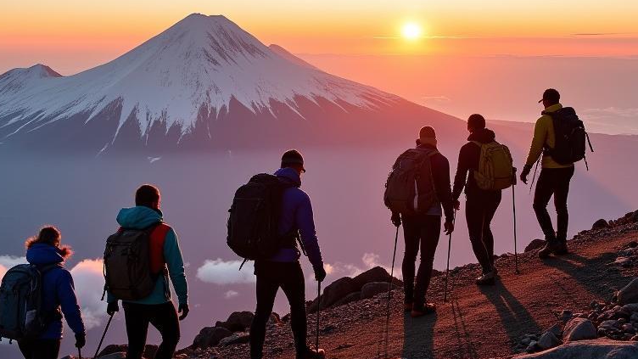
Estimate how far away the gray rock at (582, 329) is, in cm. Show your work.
Edges: (563, 332), (597, 332)
Real span ≈ 32.6 cm
Span in the image = 597 − 563 = 34 px
Focal length ≈ 620 px
Distance from the camera = focal length × real span / span in the image = 620 × 32.6 / 34 = 594.5 cm
